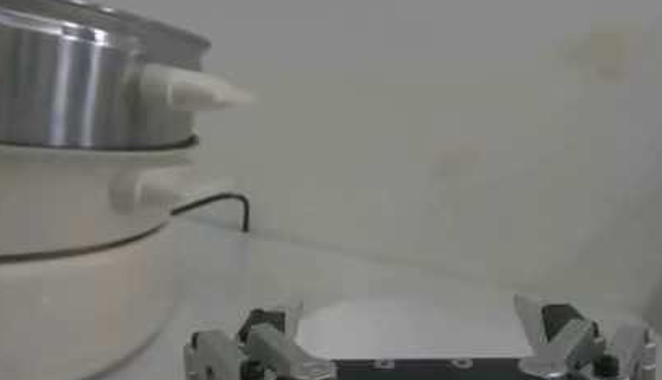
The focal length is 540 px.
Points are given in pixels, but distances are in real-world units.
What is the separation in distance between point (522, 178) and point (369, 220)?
8.07 inches

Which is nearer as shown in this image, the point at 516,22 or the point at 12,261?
the point at 12,261

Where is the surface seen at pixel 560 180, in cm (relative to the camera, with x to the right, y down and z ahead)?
(29.3, -1.2, 66.6)

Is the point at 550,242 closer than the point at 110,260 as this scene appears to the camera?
No

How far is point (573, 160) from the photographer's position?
660 mm

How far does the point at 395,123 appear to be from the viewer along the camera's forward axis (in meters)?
0.681

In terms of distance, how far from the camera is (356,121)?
2.253 ft

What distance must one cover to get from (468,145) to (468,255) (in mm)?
143

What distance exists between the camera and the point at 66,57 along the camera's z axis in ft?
0.925

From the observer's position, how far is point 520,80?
65.2 centimetres

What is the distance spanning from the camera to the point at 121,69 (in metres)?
0.305

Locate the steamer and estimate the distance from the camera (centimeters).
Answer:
(8, 64), 26.7 centimeters

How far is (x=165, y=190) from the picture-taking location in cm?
32.1

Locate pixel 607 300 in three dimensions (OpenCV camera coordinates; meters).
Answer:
(0.366, 0.147, 0.683)

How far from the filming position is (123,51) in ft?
0.999

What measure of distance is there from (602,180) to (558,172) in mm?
58

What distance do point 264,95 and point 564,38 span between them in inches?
15.00
